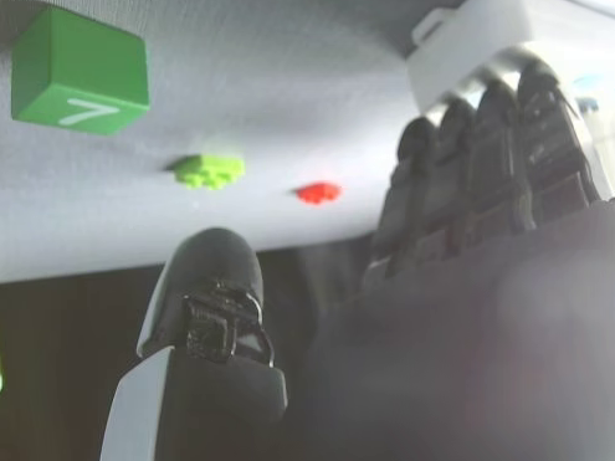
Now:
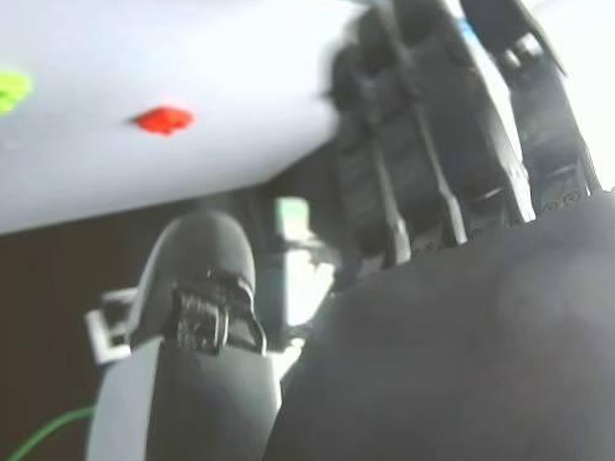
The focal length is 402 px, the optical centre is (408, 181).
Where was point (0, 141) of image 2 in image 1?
[191, 201]
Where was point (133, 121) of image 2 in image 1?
[294, 191]
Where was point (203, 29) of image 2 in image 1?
[386, 131]
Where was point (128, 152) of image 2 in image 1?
[274, 212]
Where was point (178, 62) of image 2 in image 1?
[353, 152]
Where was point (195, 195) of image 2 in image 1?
[300, 246]
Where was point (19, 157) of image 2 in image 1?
[195, 212]
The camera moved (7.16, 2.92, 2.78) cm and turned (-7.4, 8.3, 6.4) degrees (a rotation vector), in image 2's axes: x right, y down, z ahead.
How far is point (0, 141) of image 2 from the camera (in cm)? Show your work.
Same point in image 1: (191, 201)
Lens distortion: too large to triangulate
Estimated depth ≈ 30.7 cm
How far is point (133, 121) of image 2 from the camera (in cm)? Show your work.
Same point in image 1: (294, 191)
Lens distortion: small
Corrected for the turn = (294, 191) rotated by (7.4, -8.3, -6.4) degrees = (226, 155)
Shift in x = 226 − 133 = 93 px
Pixels from centre = 226 − 408 = -182 px
Depth = (focal length × move right − pixels from centre × move ahead) / shift = (402 × 7.16 − (-182) × 2.78) / 93 = (2878.32 − (-505.96)) / 93 = 3384.28 / 93 = 36.4 cm
